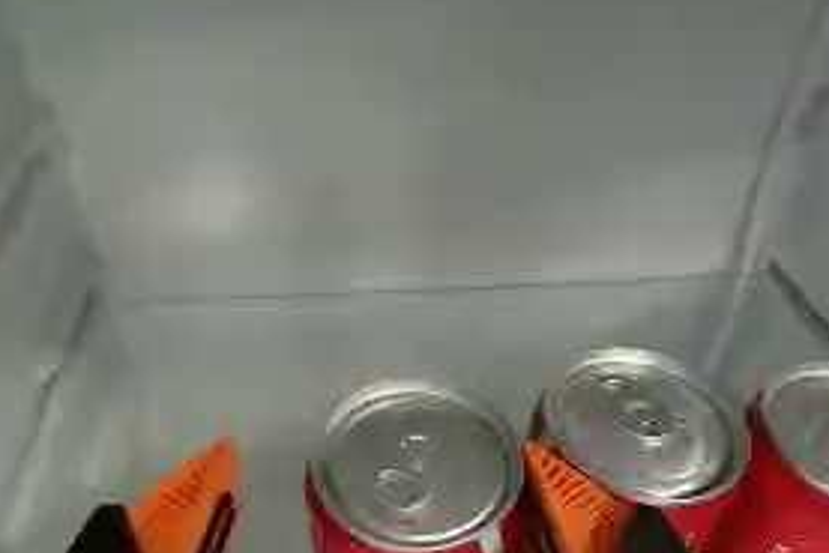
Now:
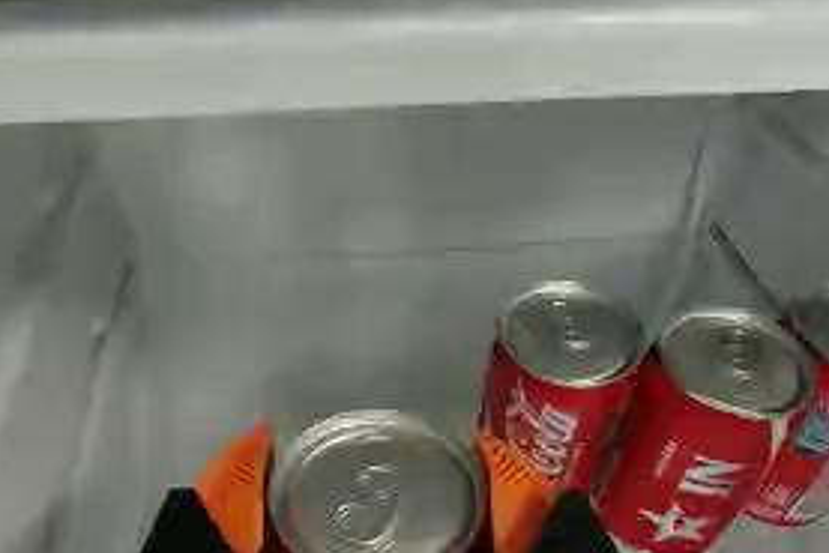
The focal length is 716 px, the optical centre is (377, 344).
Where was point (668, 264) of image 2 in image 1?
[716, 318]
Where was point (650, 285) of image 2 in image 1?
[698, 344]
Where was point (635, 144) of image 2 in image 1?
[685, 173]
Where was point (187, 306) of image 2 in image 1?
[162, 348]
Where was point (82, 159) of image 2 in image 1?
[38, 163]
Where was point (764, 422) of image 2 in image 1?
out of view
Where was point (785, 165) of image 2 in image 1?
out of view
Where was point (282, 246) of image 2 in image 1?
[274, 282]
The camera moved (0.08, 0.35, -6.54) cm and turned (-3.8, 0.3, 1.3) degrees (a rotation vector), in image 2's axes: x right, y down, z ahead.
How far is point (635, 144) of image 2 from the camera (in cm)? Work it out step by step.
Same point in image 1: (685, 173)
Lens distortion: small
With the camera's turn undone = (685, 173) rotated by (3.8, -0.3, -1.3) degrees = (682, 115)
Shift in x = 682 − 635 = 47 px
Pixels from centre = 682 − 377 = 305 px
Depth = (focal length × move right − pixels from centre × move ahead) / shift = (716 × 0.08 − 305 × (-6.54)) / 47 = (57.28 − (-1994.7)) / 47 = 2051.98 / 47 = 43.7 cm
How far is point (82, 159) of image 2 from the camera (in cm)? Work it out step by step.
Same point in image 1: (38, 163)
Lens distortion: small
With the camera's turn undone = (38, 163) rotated by (3.8, -0.3, -1.3) degrees = (22, 119)
Shift in x = 22 − 82 = -60 px
Pixels from centre = 22 − 377 = -355 px
Depth = (focal length × move right − pixels from centre × move ahead) / shift = (716 × 0.08 − (-355) × (-6.54)) / (-60) = (57.28 − 2321.7) / (-60) = -2264.42 / (-60) = 37.7 cm
